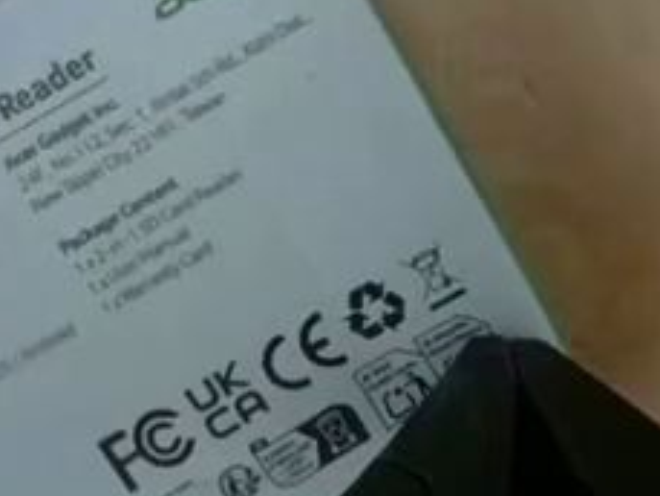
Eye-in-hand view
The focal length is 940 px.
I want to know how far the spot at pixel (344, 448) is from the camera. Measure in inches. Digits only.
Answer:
4.0
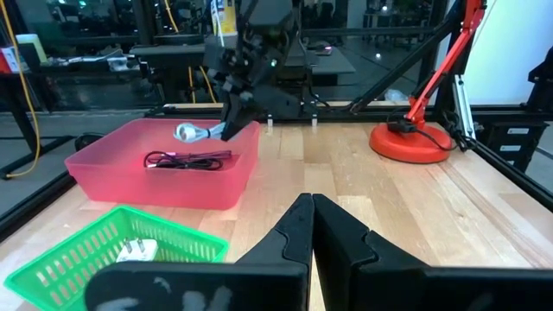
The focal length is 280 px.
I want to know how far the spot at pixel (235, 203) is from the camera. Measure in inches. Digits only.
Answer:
15.8
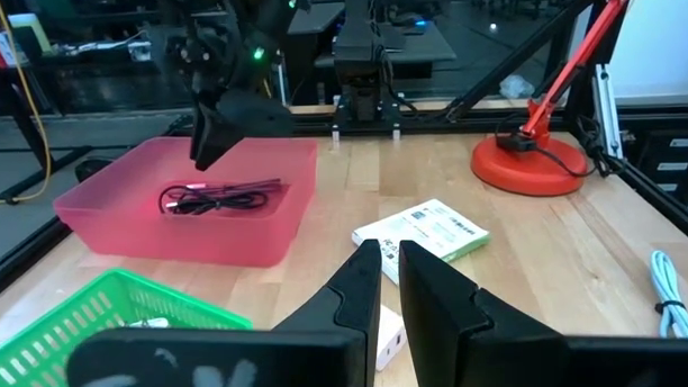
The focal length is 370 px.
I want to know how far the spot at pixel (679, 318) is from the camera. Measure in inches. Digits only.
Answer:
11.0
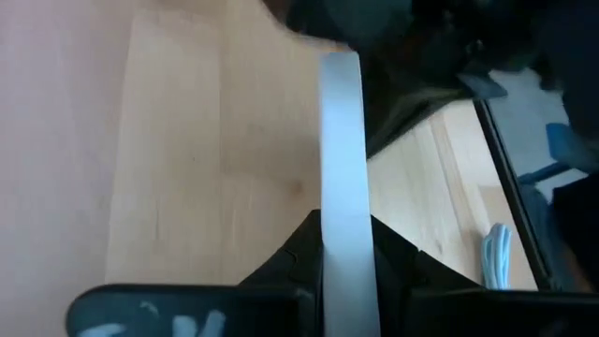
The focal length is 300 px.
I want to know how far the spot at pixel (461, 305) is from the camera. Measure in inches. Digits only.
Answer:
1.4
